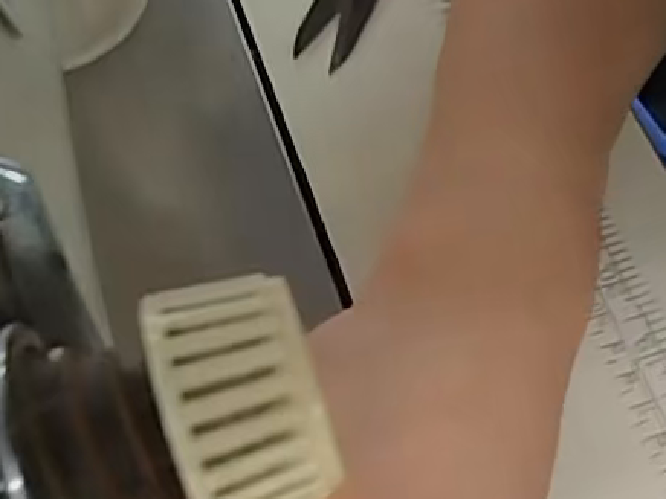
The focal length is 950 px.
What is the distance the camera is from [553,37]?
0.912 ft

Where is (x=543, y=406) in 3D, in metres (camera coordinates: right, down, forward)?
(0.052, 0.039, 0.232)

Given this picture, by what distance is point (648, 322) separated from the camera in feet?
0.939

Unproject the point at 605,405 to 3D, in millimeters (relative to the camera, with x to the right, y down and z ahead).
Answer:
(81, 46, 275)

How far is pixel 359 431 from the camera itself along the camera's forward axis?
20.4 centimetres

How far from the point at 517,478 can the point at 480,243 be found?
6.0 cm

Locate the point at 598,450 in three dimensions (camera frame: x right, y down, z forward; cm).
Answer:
(7.7, 5.9, 26.9)

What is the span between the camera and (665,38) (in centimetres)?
29.8

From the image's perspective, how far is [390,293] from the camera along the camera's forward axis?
0.788ft

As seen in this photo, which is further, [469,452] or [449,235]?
[449,235]

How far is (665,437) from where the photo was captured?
0.268 meters

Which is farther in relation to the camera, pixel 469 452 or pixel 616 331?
pixel 616 331

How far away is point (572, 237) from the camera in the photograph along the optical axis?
24.1cm

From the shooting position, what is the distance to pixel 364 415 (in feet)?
0.680

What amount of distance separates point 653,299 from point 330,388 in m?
0.125

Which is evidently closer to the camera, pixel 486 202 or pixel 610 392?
pixel 486 202

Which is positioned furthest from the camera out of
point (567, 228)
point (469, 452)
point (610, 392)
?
point (610, 392)

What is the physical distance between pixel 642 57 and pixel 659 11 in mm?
16

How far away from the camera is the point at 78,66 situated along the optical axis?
1.168 ft

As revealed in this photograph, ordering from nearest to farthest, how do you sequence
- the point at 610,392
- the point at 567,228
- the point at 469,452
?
the point at 469,452 < the point at 567,228 < the point at 610,392

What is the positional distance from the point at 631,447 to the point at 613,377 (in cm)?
2.2

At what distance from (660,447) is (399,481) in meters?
0.106

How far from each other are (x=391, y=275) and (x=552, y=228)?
4.3 centimetres
